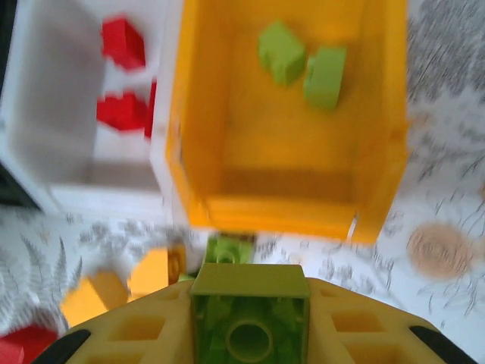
Is the 40 mm opening of the gripper wide enough for the chunky light green plastic brick at (322, 83)? (Y/N)
Y
hey, quick one: if someone slid the red lego at (123, 45) over to the green lego at (251, 307), would it be getting closer to the camera or farther from it?
closer
Considering the gripper fingers open to 20 mm, is the red lego at (123, 45) too wide to fit between them? (Y/N)
Y
In camera depth, does carrying the chunky light green plastic brick at (322, 83) to the green lego at (251, 307) take it farther from the lens or closer to the lens?
closer
